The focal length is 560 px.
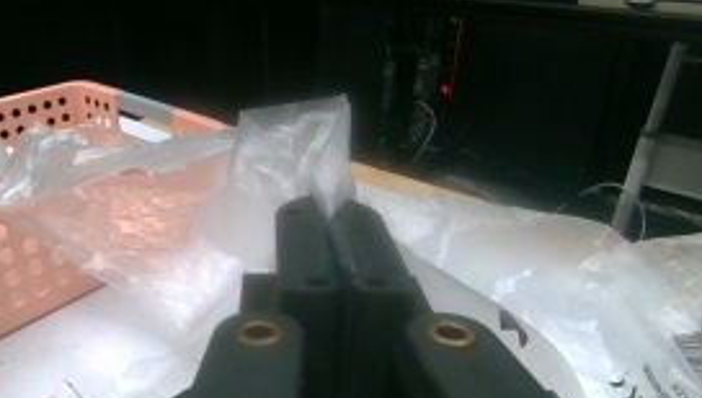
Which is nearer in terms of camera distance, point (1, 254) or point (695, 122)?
point (1, 254)

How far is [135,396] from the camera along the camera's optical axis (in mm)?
276

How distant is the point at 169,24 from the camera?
1328 millimetres

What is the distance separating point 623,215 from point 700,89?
0.355 metres

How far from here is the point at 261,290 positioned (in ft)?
0.281

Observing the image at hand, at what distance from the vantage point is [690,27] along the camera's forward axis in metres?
0.926

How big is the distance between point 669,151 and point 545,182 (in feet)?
1.194

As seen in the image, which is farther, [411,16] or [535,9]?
[411,16]

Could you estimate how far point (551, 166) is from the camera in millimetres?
1830

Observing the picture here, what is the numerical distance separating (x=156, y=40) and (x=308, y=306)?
1.369 meters

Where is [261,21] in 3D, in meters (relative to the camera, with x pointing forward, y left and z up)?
(1.484, 0.239, 0.465)

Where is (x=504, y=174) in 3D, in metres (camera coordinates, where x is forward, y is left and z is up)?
(1.950, -0.499, 0.078)

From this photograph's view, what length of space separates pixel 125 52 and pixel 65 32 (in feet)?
0.525

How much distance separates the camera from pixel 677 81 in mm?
1532

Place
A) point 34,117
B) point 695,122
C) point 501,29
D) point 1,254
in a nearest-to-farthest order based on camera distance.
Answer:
point 1,254, point 34,117, point 695,122, point 501,29

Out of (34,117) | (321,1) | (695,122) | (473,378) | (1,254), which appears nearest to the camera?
(473,378)

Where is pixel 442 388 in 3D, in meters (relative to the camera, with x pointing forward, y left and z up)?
(0.063, -0.010, -0.021)

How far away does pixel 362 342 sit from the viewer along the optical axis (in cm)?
8.0

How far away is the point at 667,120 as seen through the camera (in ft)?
5.157

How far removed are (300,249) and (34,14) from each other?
46.55 inches

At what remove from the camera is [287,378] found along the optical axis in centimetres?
6.2

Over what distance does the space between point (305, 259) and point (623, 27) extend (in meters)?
1.026

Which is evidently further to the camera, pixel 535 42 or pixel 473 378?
pixel 535 42
